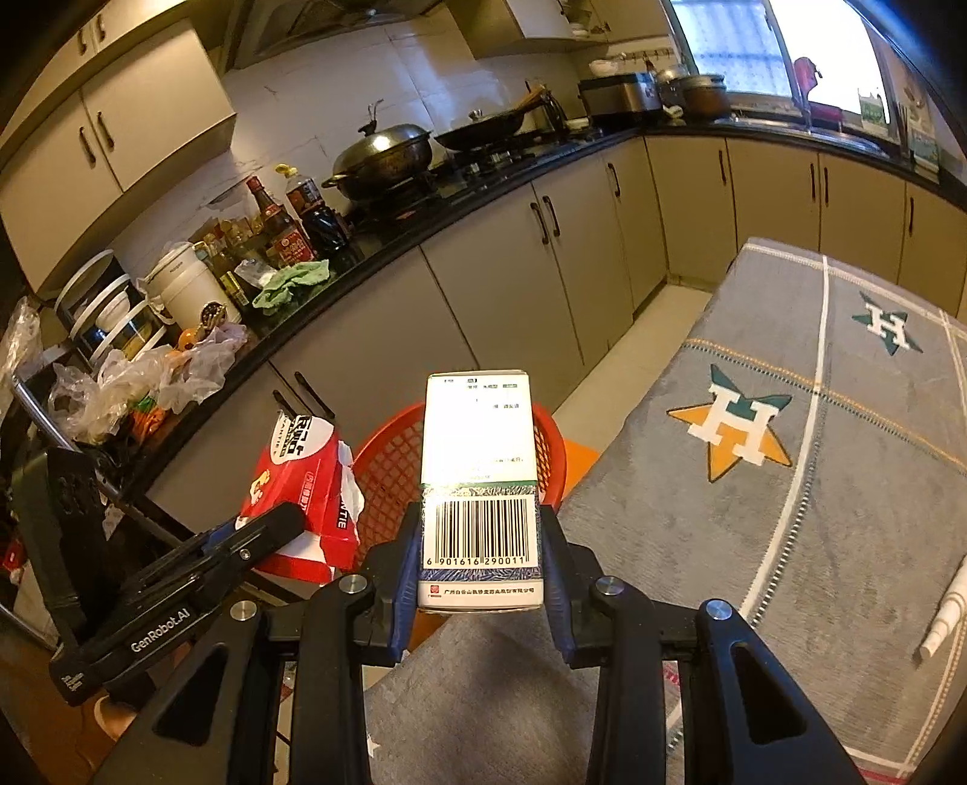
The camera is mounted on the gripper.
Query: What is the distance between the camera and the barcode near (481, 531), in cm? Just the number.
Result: 9.7
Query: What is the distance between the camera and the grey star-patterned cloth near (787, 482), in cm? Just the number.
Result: 17.6
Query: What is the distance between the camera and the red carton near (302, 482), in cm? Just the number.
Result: 17.4
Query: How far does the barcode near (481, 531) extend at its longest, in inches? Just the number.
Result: 1.2
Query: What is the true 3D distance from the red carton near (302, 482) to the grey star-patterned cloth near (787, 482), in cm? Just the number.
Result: 29.3
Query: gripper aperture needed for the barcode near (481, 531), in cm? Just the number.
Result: 1.9
